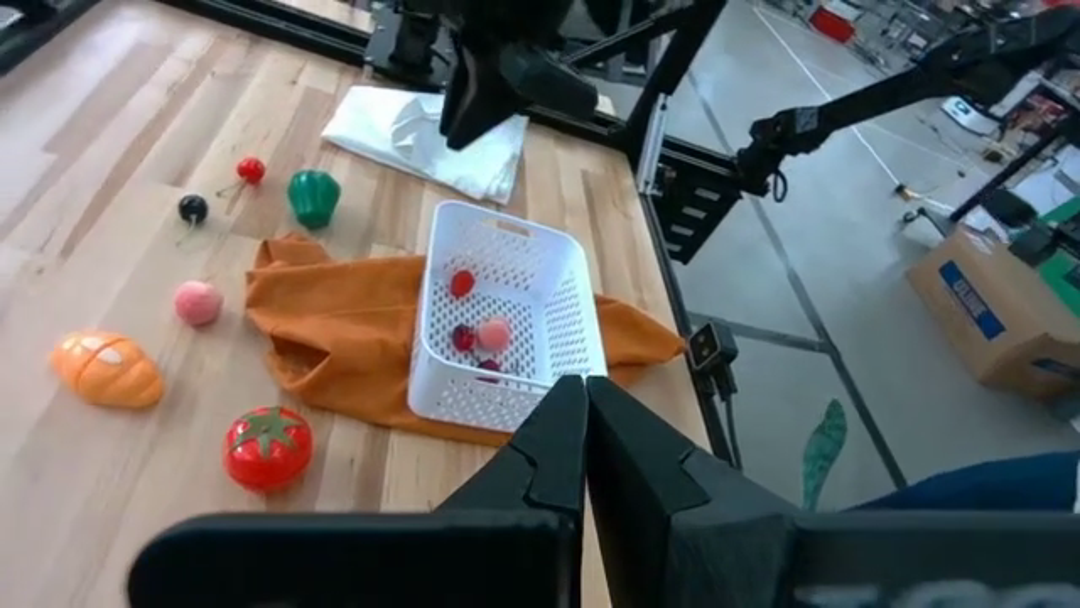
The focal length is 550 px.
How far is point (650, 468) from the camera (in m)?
0.07
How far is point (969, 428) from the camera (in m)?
2.46
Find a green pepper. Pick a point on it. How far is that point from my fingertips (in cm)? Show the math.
Where the fingertips would meet: pixel (594, 404), depth: about 11.0 cm
Green pepper: pixel (313, 186), depth: about 52.4 cm
Forward = object depth - fingertip depth = 52.4 - 11.0 = 41.4 cm
Right of the fingertips: about -23.2 cm
Down from the fingertips: about -13.7 cm
Distance = sqrt(forward^2 + right^2 + down^2) = sqrt(41.4^2 + (-23.2)^2 + (-13.7)^2) = 49.4 cm
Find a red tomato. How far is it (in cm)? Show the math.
Position in the image: (267, 438)
Edges: (268, 407), (268, 490)
Span in pixels = 490 - 407 = 83 px
Physical span: about 5.3 cm
Distance from the camera = focal length * physical span / span in pixels = 550 * 5.3 / 83 = 35.1 cm
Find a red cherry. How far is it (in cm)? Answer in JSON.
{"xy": [463, 279], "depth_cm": 54.1}
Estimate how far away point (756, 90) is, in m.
4.13
